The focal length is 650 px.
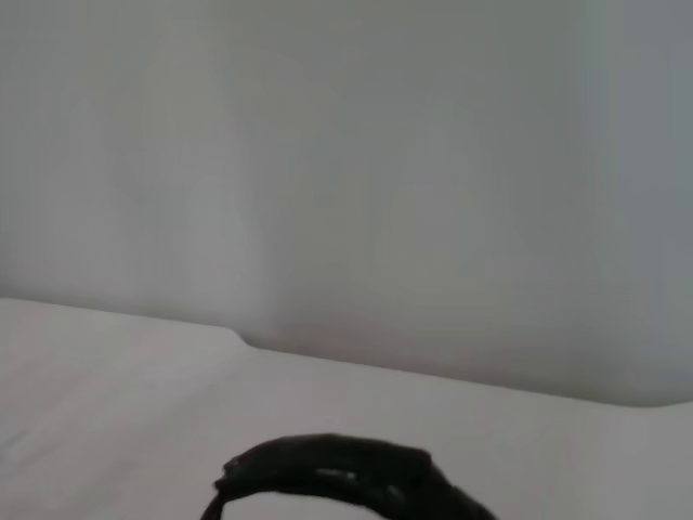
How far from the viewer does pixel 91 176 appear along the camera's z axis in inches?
25.85

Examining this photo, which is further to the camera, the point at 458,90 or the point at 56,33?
the point at 56,33

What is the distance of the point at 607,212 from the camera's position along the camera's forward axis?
1.345 ft

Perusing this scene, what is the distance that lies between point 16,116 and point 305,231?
0.356 m

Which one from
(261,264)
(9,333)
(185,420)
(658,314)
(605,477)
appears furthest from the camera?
(9,333)

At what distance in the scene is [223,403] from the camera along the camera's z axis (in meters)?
0.502

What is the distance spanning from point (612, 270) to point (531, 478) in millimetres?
143

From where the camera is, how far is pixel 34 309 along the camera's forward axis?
76.2cm

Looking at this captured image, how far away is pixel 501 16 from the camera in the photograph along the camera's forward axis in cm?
39.2

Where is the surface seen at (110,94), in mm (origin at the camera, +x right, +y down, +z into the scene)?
(-217, -149, 592)

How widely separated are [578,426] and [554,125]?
7.35 inches

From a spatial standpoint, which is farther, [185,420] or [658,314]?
[185,420]

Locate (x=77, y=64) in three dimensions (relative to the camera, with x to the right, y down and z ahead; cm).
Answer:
(-25.0, -17.8, 59.8)

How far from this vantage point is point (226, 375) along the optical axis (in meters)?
0.541

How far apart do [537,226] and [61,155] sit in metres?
0.484

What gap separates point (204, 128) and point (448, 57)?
0.752ft

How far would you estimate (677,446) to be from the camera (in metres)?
0.380

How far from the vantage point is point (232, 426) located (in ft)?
1.551

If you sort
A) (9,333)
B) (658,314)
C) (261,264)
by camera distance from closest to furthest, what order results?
(658,314), (261,264), (9,333)

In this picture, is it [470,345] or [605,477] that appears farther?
[470,345]

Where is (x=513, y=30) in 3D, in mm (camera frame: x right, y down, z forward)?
(95, -137, 392)

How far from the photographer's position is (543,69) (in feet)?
1.289

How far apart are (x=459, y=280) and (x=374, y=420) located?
0.121 metres
